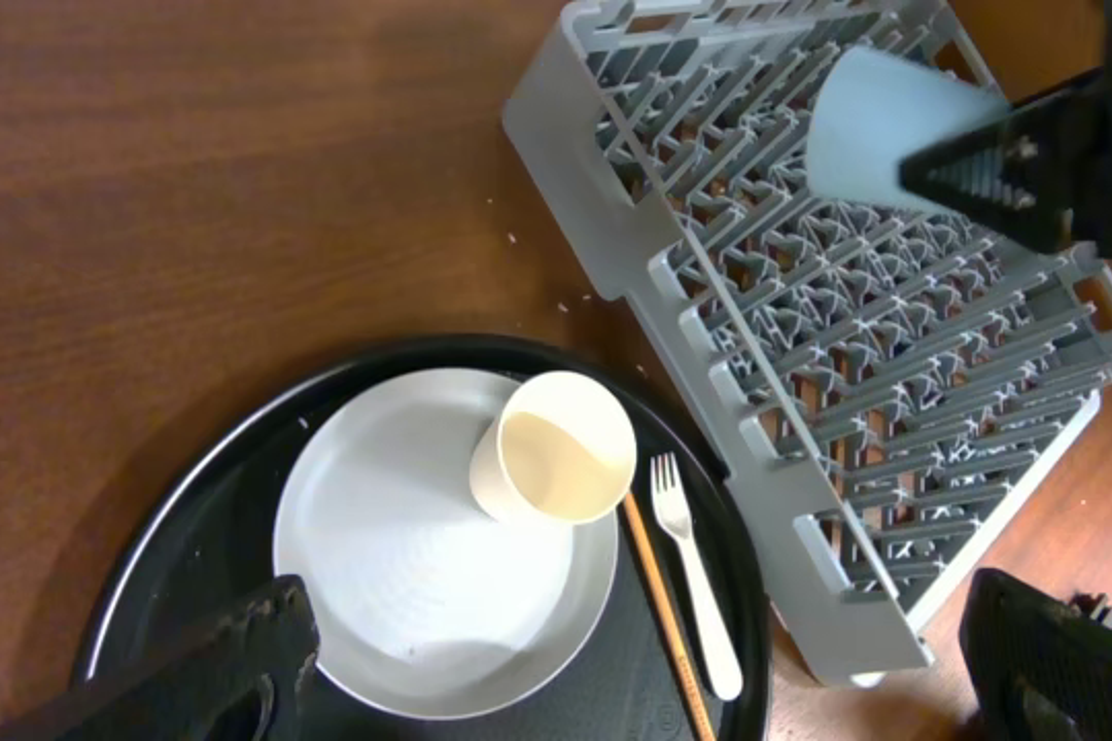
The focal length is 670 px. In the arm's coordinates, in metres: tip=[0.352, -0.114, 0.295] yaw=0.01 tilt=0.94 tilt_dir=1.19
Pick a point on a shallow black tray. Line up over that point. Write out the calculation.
Shallow black tray: at (196, 558)
Going straight down, the gripper lands at: (374, 630)
Offset right in the picture: about -0.086 m
Offset up in the picture: about 0.031 m
Picture right, in the arm's axes = (cos(yaw), sin(yaw)) = (cos(0.01), sin(0.01)) = (1.000, 0.010)
Picture up, in the arm's axes = (-sin(yaw), cos(yaw)) = (-0.010, 1.000)
Move = offset right * picture right + offset up * picture up = -0.086 * (1.000, 0.010) + 0.031 * (-0.010, 1.000) = (-0.086, 0.030) m
New position = tip + move = (0.352, -0.114) + (-0.086, 0.030) = (0.266, -0.084) m
Distance to move = sqrt((-0.086)^2 + 0.030^2) = 0.091 m
Lined up to begin with (within 0.02 m)? 0.091 >= 0.02, so no
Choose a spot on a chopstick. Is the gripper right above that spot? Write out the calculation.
Chopstick: at (680, 659)
Going straight down, the gripper lands at: (374, 630)
Offset right in the picture: about 0.183 m
Offset up in the picture: about -0.015 m
Picture right, in the arm's axes = (cos(yaw), sin(yaw)) = (cos(0.01), sin(0.01)) = (1.000, 0.010)
Picture up, in the arm's axes = (-sin(yaw), cos(yaw)) = (-0.010, 1.000)
Move = offset right * picture right + offset up * picture up = 0.183 * (1.000, 0.010) + (-0.015) * (-0.010, 1.000) = (0.183, -0.013) m
New position = tip + move = (0.352, -0.114) + (0.183, -0.013) = (0.535, -0.127) m
Distance to move = sqrt(0.183^2 + (-0.013)^2) = 0.183 m
Lined up (within 0.02 m)? 0.183 >= 0.02, so no
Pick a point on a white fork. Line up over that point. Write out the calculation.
White fork: at (668, 486)
Going straight down, the gripper lands at: (374, 630)
Offset right in the picture: about 0.173 m
Offset up in the picture: about 0.093 m
Picture right, in the arm's axes = (cos(yaw), sin(yaw)) = (cos(0.01), sin(0.01)) = (1.000, 0.010)
Picture up, in the arm's axes = (-sin(yaw), cos(yaw)) = (-0.010, 1.000)
Move = offset right * picture right + offset up * picture up = 0.173 * (1.000, 0.010) + 0.093 * (-0.010, 1.000) = (0.172, 0.095) m
New position = tip + move = (0.352, -0.114) + (0.172, 0.095) = (0.524, -0.019) m
Distance to move = sqrt(0.172^2 + 0.095^2) = 0.196 m
Lined up to begin with (within 0.02 m)? 0.196 >= 0.02, so no
